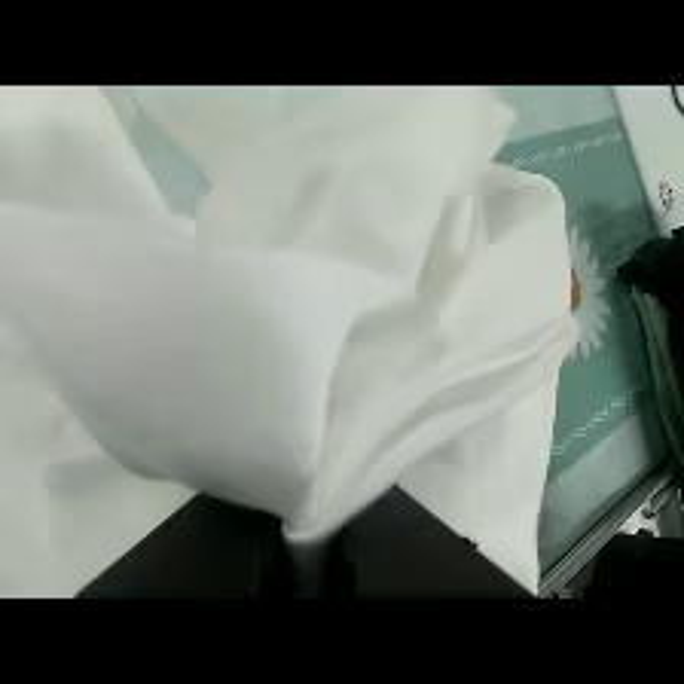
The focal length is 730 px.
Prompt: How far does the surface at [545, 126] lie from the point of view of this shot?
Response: Somewhere near 64.2 centimeters.

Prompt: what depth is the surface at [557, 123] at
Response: About 65.4 centimeters from the camera.

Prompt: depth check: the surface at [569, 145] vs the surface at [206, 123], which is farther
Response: That's the surface at [569, 145].

